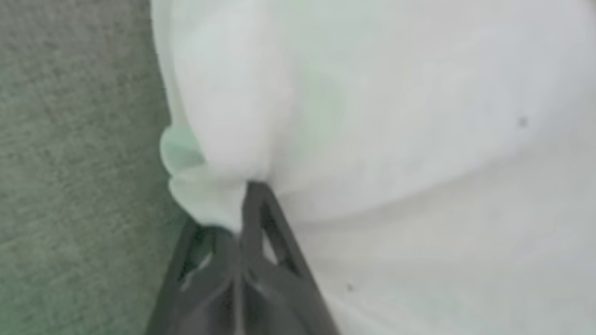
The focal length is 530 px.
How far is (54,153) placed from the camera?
73mm

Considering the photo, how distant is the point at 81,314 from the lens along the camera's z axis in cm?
7.8

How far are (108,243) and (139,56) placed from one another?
0.028 m

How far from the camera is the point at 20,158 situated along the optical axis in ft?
0.237

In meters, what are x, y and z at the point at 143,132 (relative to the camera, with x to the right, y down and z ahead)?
(-0.023, -0.005, 0.077)

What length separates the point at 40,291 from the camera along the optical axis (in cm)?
7.6

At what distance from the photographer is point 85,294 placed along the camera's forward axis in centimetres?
7.8

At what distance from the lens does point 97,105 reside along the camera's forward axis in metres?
0.074

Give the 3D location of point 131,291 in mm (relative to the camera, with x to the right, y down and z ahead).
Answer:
(-26, 19, 81)

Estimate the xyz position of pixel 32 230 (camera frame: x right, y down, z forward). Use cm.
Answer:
(-3.9, 0.9, 7.4)

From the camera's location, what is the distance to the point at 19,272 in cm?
7.4

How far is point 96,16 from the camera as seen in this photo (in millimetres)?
72

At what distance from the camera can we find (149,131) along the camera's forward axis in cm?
7.8

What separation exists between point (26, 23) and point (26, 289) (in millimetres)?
39
